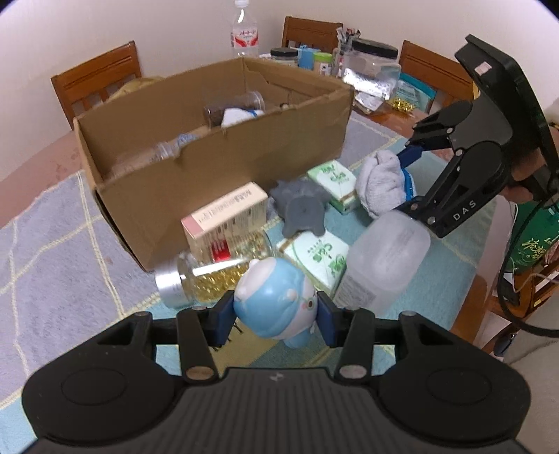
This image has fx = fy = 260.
Q1. ok so the blue figurine at (274,300) and the surface at (347,343), which one is further away from the camera in this shot
Answer in a sentence.
A1. Comparing how far the blue figurine at (274,300) and the surface at (347,343) are from the camera, the farther is the blue figurine at (274,300).

Q2. ok so the surface at (408,154) and the surface at (228,300), which one is further away from the camera in this shot
Answer in a sentence.
A2. Comparing how far the surface at (408,154) and the surface at (228,300) are from the camera, the farther is the surface at (408,154).

Q3. ok so the surface at (140,275) and the surface at (309,305), which one is further away from the camera in this shot
Answer in a sentence.
A3. Comparing how far the surface at (140,275) and the surface at (309,305) are from the camera, the farther is the surface at (140,275).

Q4. What is the Euclidean distance between the surface at (309,305) and the blue figurine at (274,300) in centimetres? Round it. Answer in a sentence.
A4. The real-world distance between the surface at (309,305) and the blue figurine at (274,300) is approximately 2 centimetres.

Q5. How far away does the surface at (319,343) sit from the point where this was shot in centimetres? Round it. Answer in a sentence.
A5. The image puts the surface at (319,343) at a depth of 19 centimetres.

Q6. What's the depth to the surface at (149,304) in centimetres? Round it. Answer in a sentence.
A6. In camera coordinates, the surface at (149,304) has a depth of 21 centimetres.

Q7. how far the surface at (347,343) from the surface at (149,304)
Use centimetres. Round it. Answer in a sentence.
A7. The real-world distance between the surface at (347,343) and the surface at (149,304) is approximately 19 centimetres.

